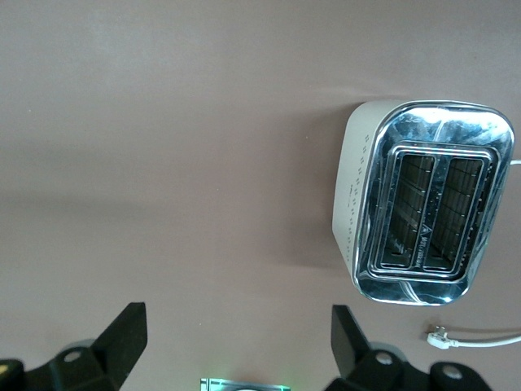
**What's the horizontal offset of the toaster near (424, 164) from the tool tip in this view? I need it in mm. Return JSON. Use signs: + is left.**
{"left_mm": -196}

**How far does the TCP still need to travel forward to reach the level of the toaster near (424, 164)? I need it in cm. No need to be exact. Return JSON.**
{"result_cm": 20}

